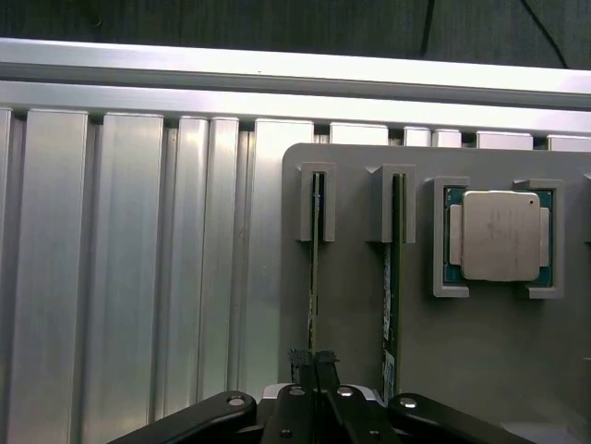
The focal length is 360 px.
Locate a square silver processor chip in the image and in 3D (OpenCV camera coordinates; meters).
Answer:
[500, 235], at (0.098, 0.004, 0.172)

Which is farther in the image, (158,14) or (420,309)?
(158,14)

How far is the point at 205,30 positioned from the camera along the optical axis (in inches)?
40.52

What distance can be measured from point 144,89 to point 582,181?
236 mm

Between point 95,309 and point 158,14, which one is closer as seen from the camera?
point 95,309

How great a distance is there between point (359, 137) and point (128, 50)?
0.13 meters

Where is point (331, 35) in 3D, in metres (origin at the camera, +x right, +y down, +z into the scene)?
(0.105, -0.551, 1.045)

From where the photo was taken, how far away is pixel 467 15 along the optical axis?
1070 mm

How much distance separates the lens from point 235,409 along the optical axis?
0.318ft

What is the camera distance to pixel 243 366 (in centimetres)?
18.7

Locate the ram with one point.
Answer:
(316, 258)

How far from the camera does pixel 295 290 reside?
7.23 inches

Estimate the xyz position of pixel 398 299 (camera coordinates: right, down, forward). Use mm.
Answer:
(46, 32, 161)

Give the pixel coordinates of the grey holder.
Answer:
(350, 305)

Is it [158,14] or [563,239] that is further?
[158,14]

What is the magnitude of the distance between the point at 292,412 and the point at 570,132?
0.21 metres

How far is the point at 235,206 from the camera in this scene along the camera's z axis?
0.19m

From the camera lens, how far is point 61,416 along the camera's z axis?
0.602 ft

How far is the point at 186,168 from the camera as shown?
190 millimetres

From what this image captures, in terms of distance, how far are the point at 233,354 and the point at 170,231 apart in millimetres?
72
